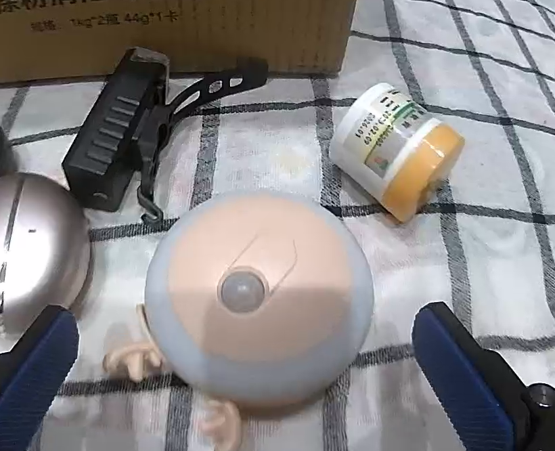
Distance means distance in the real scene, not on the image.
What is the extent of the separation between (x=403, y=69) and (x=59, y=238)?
0.613ft

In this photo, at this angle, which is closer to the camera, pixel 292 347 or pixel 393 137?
pixel 292 347

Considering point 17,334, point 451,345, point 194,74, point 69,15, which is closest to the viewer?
point 451,345

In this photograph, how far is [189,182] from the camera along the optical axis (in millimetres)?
164

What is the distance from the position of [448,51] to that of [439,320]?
0.618 feet

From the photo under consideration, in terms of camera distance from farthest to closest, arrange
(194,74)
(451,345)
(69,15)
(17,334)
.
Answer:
(194,74)
(69,15)
(17,334)
(451,345)

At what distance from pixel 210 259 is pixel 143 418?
0.059 metres

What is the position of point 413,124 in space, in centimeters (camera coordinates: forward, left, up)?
(13.7, -4.8, 3.4)

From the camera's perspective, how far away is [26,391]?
75 millimetres

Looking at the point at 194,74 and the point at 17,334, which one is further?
the point at 194,74

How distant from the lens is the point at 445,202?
16.8cm

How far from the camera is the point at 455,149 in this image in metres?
0.138

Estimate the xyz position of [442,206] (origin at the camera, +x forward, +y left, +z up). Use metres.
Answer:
(0.168, -0.070, 0.007)

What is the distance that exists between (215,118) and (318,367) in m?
0.119

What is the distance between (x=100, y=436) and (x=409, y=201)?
131 mm

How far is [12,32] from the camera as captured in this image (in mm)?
151

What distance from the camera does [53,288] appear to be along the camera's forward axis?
11.8cm

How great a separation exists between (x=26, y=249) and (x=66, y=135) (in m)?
0.077

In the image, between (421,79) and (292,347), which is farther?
(421,79)

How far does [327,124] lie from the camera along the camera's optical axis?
0.604 ft

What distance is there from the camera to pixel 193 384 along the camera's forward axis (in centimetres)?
11.1

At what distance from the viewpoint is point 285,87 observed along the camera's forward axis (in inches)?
7.62

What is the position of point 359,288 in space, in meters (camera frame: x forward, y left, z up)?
(0.119, -0.024, -0.018)
